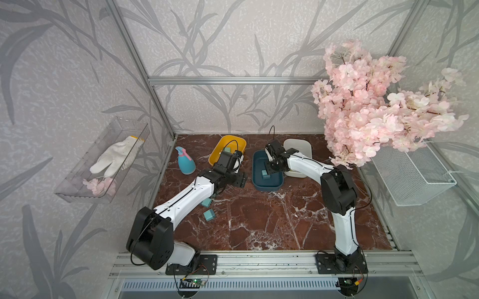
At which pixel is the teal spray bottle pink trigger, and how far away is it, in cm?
(187, 167), 100.6 cm
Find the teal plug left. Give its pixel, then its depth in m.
(207, 202), 0.904 m
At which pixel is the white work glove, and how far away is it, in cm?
(120, 155), 70.1 cm
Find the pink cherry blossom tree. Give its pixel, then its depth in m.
(360, 112), 0.541 m
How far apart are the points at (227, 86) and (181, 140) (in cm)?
47.5
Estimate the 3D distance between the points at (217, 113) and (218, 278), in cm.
85.4
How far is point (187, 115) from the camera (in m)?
1.16
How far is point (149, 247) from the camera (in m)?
0.43
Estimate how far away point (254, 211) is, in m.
0.90
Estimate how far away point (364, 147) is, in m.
0.51
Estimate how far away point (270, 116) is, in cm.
117.9
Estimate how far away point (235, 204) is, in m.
0.93
